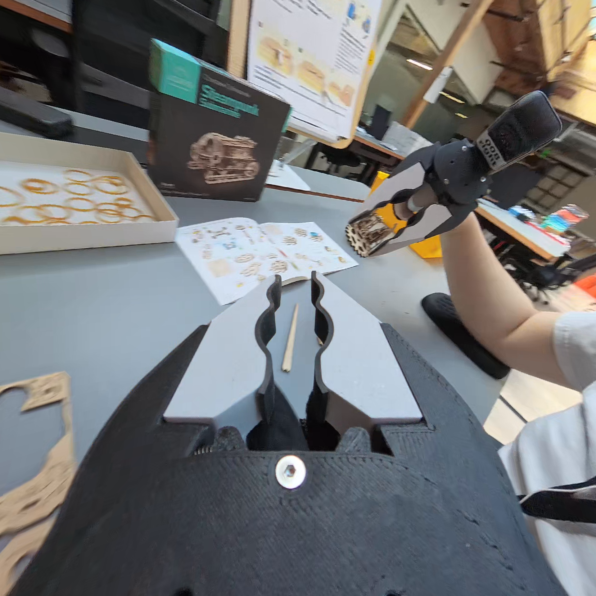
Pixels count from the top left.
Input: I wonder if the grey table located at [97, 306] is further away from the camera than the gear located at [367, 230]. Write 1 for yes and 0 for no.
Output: 0
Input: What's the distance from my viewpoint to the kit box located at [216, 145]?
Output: 37.0 centimeters
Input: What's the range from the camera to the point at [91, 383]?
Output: 18.2 centimeters
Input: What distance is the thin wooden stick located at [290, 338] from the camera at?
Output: 28.7 centimeters
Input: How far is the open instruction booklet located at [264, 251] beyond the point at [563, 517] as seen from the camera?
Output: 15.3 centimeters
